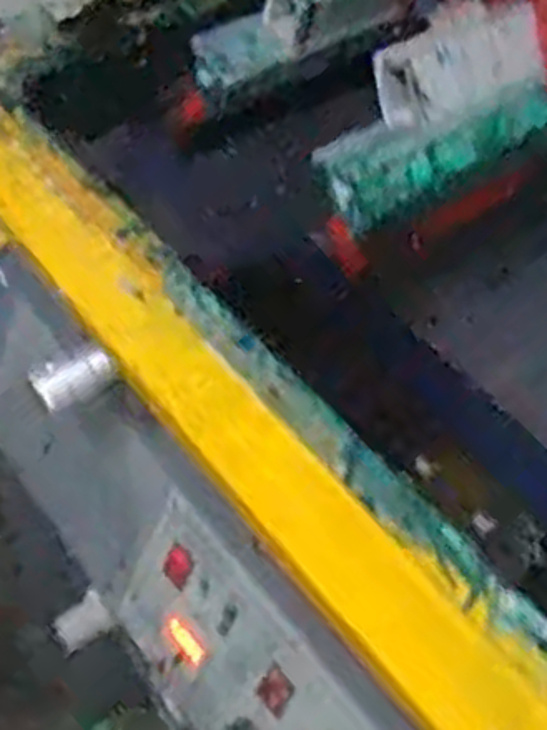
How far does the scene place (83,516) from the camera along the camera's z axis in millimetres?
863

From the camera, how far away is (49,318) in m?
0.936

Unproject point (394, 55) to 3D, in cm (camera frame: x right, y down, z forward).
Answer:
(6.3, -16.1, 54.7)

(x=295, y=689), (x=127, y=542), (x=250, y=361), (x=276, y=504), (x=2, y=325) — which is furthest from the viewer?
(x=2, y=325)

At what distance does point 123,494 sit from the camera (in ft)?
2.693

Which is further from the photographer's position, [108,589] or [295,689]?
[108,589]

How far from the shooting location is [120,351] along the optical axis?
59.4 cm

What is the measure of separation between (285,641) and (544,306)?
0.271 metres

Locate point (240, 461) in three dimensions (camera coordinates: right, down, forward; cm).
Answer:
(-1.6, 4.8, 53.6)

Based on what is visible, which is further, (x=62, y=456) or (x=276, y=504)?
(x=62, y=456)

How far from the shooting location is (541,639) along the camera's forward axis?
1.565 ft

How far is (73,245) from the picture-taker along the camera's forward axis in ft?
2.104

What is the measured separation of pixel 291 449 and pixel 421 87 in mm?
200

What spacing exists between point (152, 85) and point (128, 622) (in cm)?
43.3

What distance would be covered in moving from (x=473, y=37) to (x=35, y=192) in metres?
0.291

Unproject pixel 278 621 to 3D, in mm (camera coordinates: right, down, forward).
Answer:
(4, 166, 697)

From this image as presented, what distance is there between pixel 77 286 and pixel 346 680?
29.7cm

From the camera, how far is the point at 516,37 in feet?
1.884

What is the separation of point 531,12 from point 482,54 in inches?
1.66

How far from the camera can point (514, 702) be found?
431 mm

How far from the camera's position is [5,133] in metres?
0.738

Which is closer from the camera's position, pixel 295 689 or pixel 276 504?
pixel 276 504

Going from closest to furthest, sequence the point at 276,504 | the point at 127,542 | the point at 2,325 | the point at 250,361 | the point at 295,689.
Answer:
the point at 276,504, the point at 250,361, the point at 295,689, the point at 127,542, the point at 2,325
